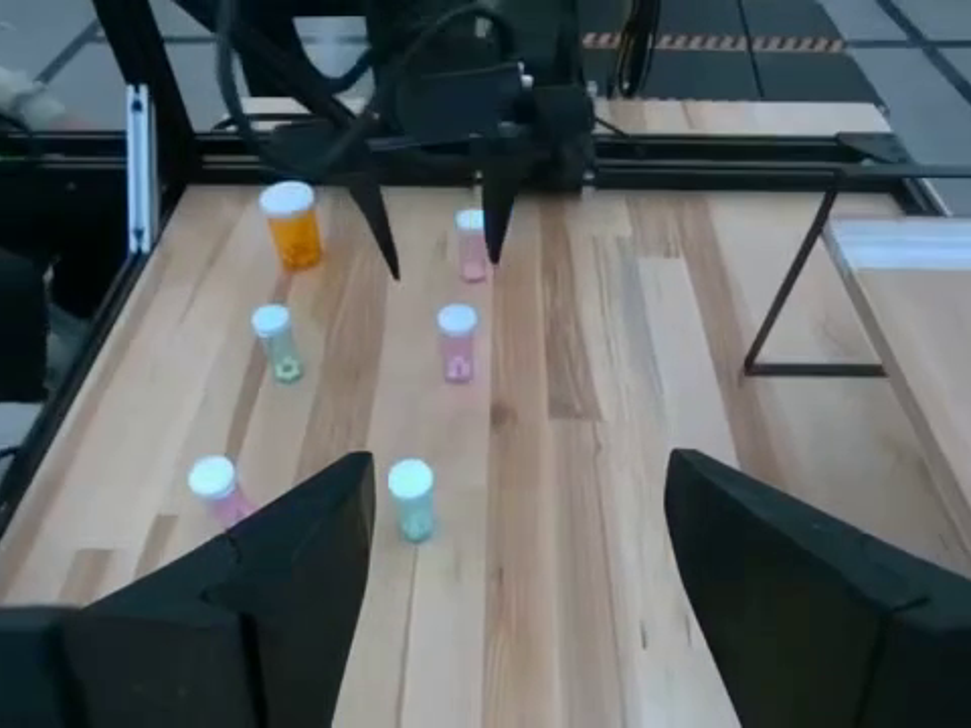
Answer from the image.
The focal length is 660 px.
Q: Say whether the small pink bottle at pixel column 456, row 320 is less than 78 cm from the pincer tips.
A: Yes
